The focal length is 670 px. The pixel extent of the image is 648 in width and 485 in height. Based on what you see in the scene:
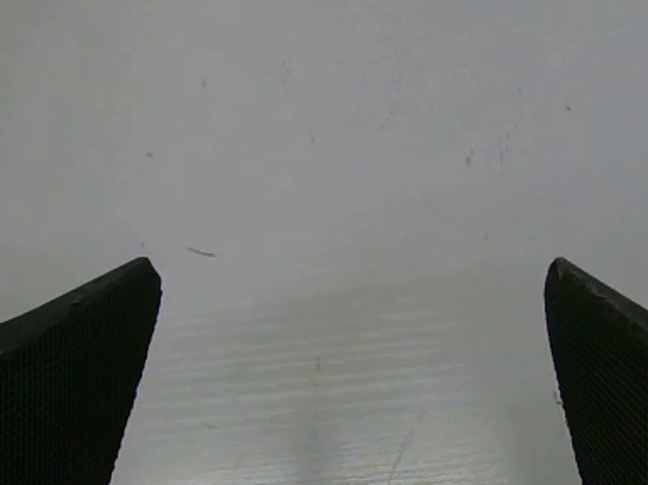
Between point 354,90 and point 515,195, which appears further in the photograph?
point 354,90

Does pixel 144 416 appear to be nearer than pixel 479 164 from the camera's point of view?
Yes

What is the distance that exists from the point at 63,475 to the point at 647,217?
0.711 ft

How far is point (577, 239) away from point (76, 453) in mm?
192

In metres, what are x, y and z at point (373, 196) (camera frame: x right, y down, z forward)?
(0.020, -0.019, 0.269)

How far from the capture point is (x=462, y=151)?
0.27 metres

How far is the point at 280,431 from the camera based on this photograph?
23.4 centimetres

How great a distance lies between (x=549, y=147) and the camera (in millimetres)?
265

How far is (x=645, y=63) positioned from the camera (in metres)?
0.28

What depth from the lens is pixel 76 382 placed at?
0.367 ft

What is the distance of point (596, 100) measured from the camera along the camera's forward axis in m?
0.27

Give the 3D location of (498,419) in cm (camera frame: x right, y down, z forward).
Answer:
(5.8, 5.9, 22.3)

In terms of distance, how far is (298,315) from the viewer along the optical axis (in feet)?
0.83

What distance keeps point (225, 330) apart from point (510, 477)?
11.3 centimetres

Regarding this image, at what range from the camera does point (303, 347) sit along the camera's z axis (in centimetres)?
24.6

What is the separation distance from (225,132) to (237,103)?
0.054 ft

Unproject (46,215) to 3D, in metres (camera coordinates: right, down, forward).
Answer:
(-0.118, -0.012, 0.293)

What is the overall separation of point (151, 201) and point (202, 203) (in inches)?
0.89

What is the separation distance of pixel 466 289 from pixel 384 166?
2.51 inches

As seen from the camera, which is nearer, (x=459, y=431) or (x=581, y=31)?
(x=459, y=431)

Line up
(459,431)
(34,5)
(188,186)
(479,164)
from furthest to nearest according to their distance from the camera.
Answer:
1. (34,5)
2. (188,186)
3. (479,164)
4. (459,431)

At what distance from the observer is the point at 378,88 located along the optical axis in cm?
29.3

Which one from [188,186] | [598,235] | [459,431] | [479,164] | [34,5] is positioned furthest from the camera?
[34,5]
